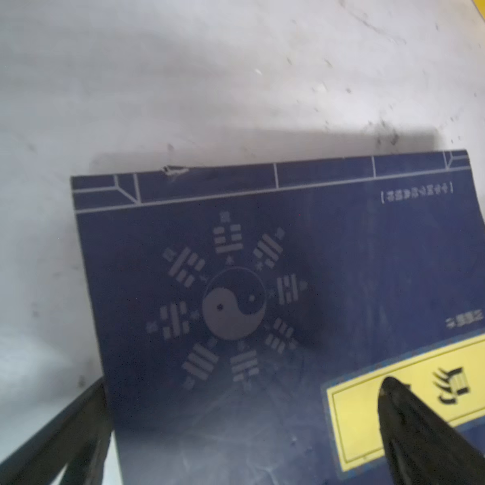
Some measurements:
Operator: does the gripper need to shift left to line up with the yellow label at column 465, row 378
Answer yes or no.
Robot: no
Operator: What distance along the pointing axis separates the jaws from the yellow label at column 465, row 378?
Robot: 21 millimeters
